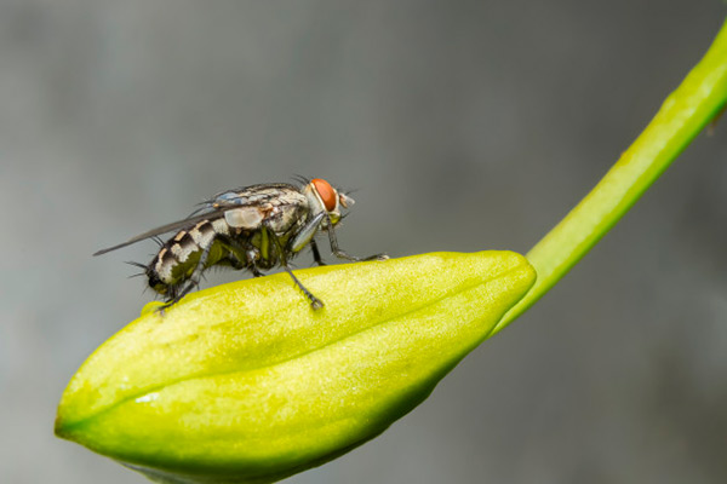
How long is the fly @ column 246, row 236, measured along its longest visible side? Give it in inches. Digits only.
0.5

